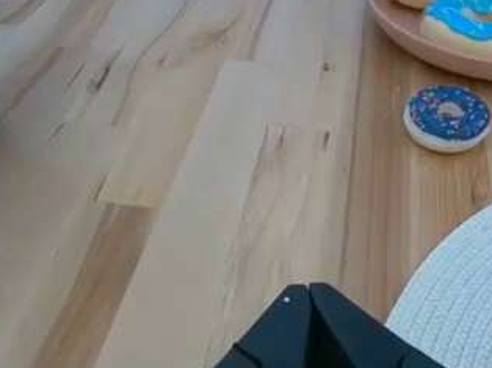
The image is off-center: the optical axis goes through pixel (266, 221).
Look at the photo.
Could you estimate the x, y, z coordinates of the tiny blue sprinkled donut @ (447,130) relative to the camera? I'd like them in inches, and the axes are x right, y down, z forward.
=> 4.0, -2.0, 11.2
